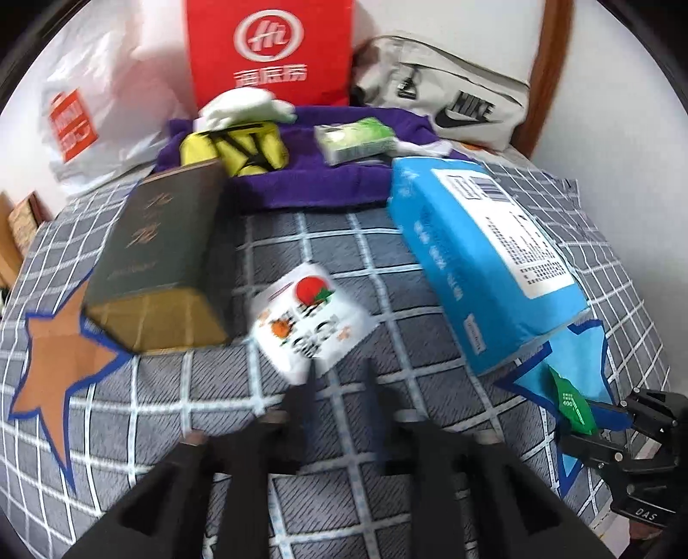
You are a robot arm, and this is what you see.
How much further from the camera does the spot at pixel x=259, y=110 appear to be than the spot at pixel x=350, y=471? Use cm. Return JSON.
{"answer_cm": 7.4}

How much further from the camera does the spot at pixel x=507, y=138 appear to be than the spot at pixel x=230, y=420? Use cm. Return JSON.
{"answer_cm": 24.2}

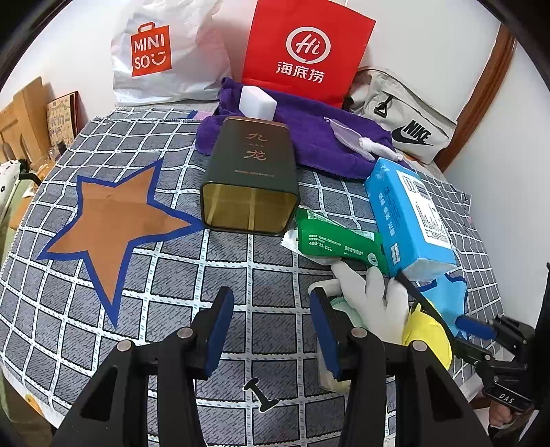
How much further from the camera does the spot at pixel x=136, y=82 appear to be than the spot at pixel x=186, y=240? Use cm. Return JSON.
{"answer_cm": 6.2}

How much further from the camera does the spot at pixel x=310, y=97 appear to be than the spot at pixel x=136, y=322? Use cm. Return JSON.
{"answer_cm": 23.5}

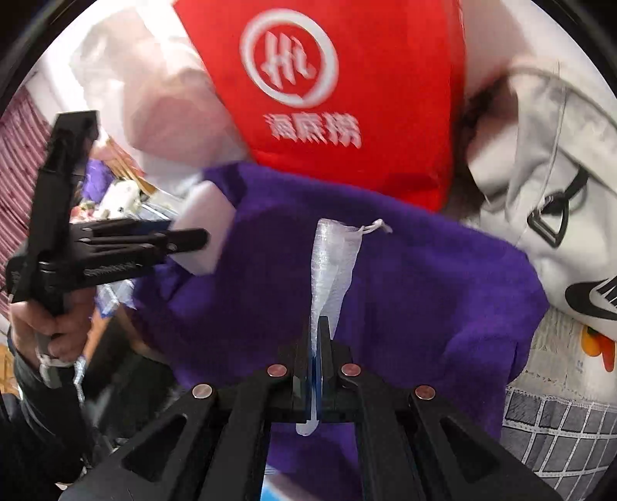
How much further from the camera does the spot at pixel x=299, y=176 appear to be than the spot at pixel x=356, y=344? Use cm. Return JSON.
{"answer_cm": 6.9}

